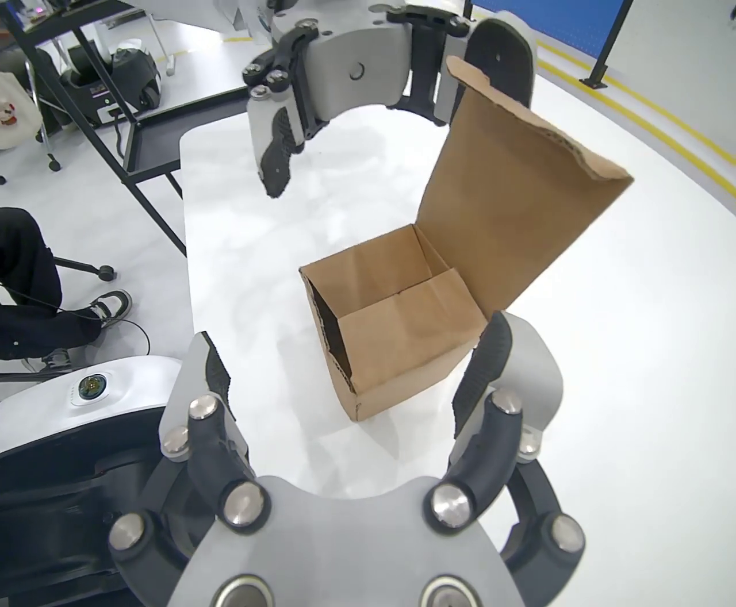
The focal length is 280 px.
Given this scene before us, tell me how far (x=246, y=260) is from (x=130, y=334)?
0.894 metres

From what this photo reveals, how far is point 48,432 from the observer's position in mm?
451

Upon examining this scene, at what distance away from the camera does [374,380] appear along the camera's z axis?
0.455 ft

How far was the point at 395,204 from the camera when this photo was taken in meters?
0.306

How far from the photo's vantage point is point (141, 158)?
2.593 ft

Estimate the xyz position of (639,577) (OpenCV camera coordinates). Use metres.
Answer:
(0.176, 0.164, 0.148)

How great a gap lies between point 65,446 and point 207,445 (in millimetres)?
642

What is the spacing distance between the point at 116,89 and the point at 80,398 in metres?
0.987

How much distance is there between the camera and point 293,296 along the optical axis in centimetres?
25.7

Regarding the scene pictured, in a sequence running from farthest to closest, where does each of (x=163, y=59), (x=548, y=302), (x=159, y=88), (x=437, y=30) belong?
(x=163, y=59) > (x=159, y=88) > (x=548, y=302) > (x=437, y=30)

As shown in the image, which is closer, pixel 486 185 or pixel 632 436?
pixel 486 185

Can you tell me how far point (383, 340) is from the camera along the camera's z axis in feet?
0.472

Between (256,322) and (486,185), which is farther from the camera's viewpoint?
(256,322)

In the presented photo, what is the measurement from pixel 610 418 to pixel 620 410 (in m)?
0.011

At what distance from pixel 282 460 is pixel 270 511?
156 millimetres

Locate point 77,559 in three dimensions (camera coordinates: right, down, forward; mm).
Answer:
(-457, 411, 421)

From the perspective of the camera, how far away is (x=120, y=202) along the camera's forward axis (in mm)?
1257

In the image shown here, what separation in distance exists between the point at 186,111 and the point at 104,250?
64.9 cm

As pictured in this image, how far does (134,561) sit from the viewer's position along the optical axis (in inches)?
2.30

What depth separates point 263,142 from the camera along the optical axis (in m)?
0.118

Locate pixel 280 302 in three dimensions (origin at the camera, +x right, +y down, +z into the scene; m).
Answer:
(-0.069, -0.004, 0.255)

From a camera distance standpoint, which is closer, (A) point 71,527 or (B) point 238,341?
(B) point 238,341

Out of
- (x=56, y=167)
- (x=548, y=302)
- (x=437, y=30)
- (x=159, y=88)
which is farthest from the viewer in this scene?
(x=159, y=88)
